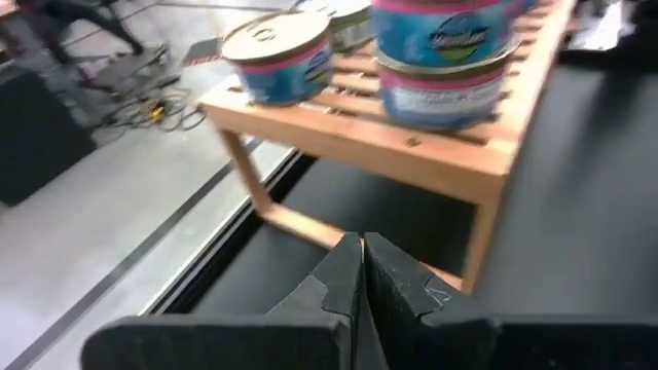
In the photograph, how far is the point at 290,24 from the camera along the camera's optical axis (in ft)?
0.863

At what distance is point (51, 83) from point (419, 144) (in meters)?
3.088

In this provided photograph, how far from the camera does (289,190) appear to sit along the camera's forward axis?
0.441 meters

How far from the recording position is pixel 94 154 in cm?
237.0

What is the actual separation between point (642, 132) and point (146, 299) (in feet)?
5.525

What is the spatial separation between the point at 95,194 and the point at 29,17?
4.844 ft

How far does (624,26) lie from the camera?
49.8 centimetres

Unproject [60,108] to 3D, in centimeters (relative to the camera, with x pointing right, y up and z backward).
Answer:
(-176.8, 52.0, -214.2)

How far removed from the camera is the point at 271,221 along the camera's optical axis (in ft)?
1.315

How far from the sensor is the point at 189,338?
0.035m

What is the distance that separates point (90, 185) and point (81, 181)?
109 mm

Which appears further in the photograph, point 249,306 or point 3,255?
point 3,255

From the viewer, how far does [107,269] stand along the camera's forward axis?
1618mm

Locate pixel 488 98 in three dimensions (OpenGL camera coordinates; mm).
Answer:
(91, 52, -192)

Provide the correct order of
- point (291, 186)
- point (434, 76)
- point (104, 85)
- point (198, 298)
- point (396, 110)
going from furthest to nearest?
point (104, 85), point (291, 186), point (198, 298), point (396, 110), point (434, 76)

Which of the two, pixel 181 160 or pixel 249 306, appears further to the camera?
pixel 181 160

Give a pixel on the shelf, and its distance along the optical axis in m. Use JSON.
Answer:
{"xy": [308, 228], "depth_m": 0.377}

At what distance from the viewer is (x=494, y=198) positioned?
0.189 meters
